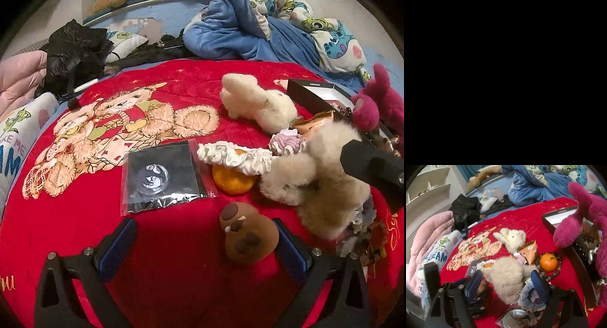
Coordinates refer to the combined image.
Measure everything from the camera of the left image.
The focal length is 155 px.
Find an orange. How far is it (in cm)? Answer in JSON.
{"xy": [232, 179], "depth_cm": 11.6}
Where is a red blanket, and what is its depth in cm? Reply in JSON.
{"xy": [177, 252], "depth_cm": 9.4}
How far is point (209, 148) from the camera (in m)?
0.112
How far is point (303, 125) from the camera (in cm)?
14.3
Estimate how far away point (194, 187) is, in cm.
12.4
